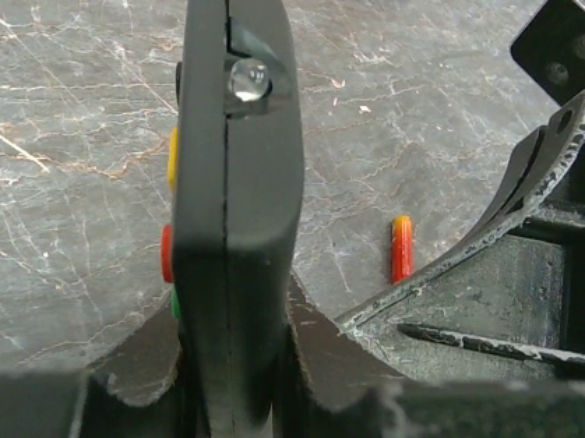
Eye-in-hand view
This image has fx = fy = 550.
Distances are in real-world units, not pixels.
I want to know how far point (475, 55) is from point (400, 320). Roughly is fine. Don't use digits. Answer: Thirty-nine centimetres
Do you think point (423, 2) or point (190, 221) is closer to the camera? Answer: Point (190, 221)
So how far away from us is point (480, 331) in this picture? Roughly is fine. Don't use digits. Answer: Fifteen centimetres
How far away from the viewer does point (400, 320) sit? Roughly is fine. Don't use digits. Answer: Fifteen centimetres
Please compare point (475, 55) and point (377, 285) and say which is nearer to the camera. Answer: Point (377, 285)
